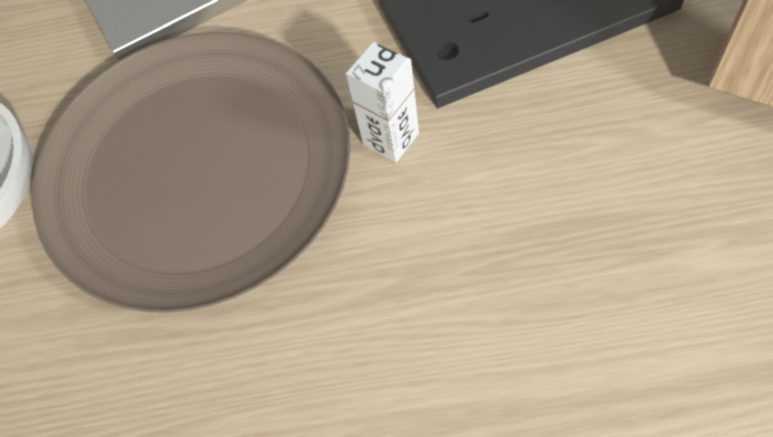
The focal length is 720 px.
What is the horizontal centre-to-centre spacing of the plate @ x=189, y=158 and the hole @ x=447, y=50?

13.3cm.

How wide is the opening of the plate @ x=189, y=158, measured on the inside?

14.8cm.

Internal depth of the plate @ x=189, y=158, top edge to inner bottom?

0.8cm.

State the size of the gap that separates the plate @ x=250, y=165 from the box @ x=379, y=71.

0.5cm.

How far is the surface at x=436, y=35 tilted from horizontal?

0 degrees.

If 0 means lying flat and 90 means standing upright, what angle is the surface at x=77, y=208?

17 degrees.

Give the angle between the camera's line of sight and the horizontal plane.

63 degrees.

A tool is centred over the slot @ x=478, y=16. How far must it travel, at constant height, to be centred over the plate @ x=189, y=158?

15.6cm.

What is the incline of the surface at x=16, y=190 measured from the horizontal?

79 degrees.

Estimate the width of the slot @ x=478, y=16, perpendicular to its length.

0.5cm.

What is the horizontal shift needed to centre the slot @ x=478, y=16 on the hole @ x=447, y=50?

2.6cm.

